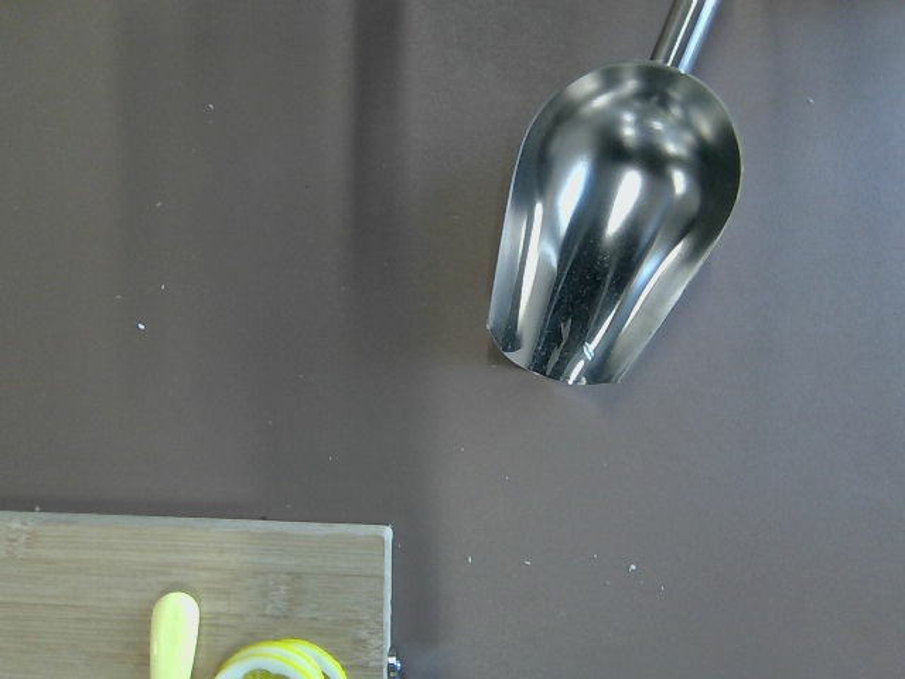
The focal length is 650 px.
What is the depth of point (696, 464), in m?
0.33
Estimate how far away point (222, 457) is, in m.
0.34
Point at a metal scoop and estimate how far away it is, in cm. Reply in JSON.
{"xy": [627, 180], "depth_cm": 30.2}
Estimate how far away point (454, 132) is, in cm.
33.3
